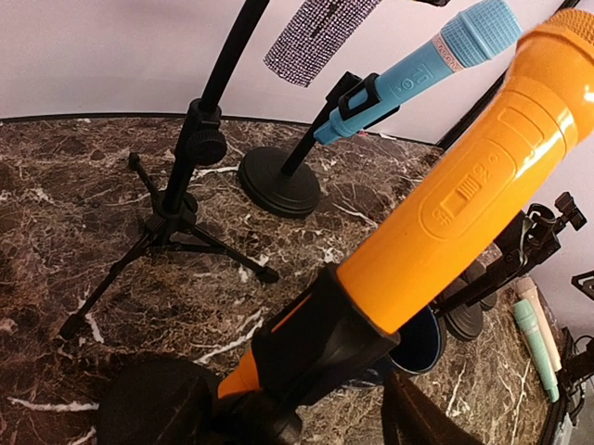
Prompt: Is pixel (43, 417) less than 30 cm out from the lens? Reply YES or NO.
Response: YES

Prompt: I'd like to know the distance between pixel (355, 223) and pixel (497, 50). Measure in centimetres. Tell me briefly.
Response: 29.6 cm

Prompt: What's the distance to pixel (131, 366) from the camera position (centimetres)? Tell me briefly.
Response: The depth is 20.0 cm.

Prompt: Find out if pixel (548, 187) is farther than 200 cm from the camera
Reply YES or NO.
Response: NO

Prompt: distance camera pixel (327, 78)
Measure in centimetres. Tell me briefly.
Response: Roughly 50.4 cm from the viewpoint.

